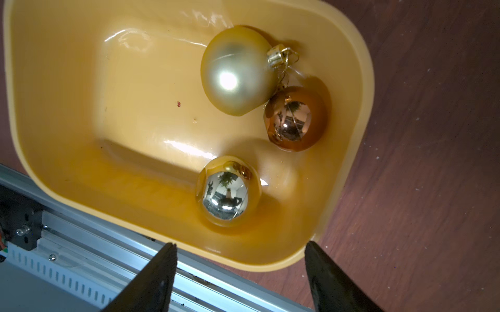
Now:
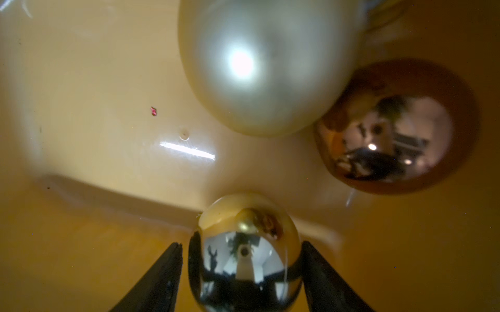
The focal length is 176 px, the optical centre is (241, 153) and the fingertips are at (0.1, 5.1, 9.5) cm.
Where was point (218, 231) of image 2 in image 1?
[214, 171]
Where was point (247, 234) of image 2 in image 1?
[230, 173]
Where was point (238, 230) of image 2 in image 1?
[225, 170]
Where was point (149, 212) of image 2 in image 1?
[165, 169]
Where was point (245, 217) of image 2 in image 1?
[229, 164]
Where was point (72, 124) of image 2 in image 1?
[126, 108]
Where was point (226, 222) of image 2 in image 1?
[219, 167]
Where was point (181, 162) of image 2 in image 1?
[191, 137]
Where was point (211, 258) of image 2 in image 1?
[209, 186]
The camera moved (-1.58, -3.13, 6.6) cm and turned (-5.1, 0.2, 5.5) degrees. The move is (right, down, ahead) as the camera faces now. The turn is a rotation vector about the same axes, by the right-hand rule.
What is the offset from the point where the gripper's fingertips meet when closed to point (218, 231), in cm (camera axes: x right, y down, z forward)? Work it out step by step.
In image 1: (214, 171)
Lens distortion: small
With the camera's turn undone = (214, 171) rotated by (5.1, -0.2, -5.5) degrees = (215, 158)
Parallax in y = 158 - 231 = -73 px
Pixels from centre = 158 - 153 = 5 px
Depth = (focal length × move down - pixels from centre × move ahead) / parallax = (176 × (-3.13) - 5 × 6.6) / (-73) = (-550.88 - 33) / (-73) = -583.88 / (-73) = 8.0 cm
Right of the camera ≈ -1.1 cm
Down from the camera ≈ 3.3 cm
From the fingertips = (right, down, depth) - fingertips = (-1.1, 3.3, 8.0) - (0.1, 5.1, 9.5) = (-1.2, -1.8, -1.5) cm
Between the fingers? no
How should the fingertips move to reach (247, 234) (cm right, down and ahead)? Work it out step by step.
In image 1: (230, 173)
Lens distortion: small
With the camera's turn undone = (230, 173) rotated by (5.1, -0.2, -5.5) degrees = (231, 158)
Parallax in y = 158 - 234 = -76 px
Pixels from centre = 158 - 153 = 5 px
Depth = (focal length × move down - pixels from centre × move ahead) / parallax = (176 × (-3.13) - 5 × 6.6) / (-76) = (-550.88 - 33) / (-76) = -583.88 / (-76) = 7.7 cm
Right of the camera ≈ 0.3 cm
Down from the camera ≈ 3.3 cm
From the fingertips = (right, down, depth) - fingertips = (0.3, 3.3, 7.7) - (0.1, 5.1, 9.5) = (0.2, -1.8, -1.8) cm
Between the fingers? no
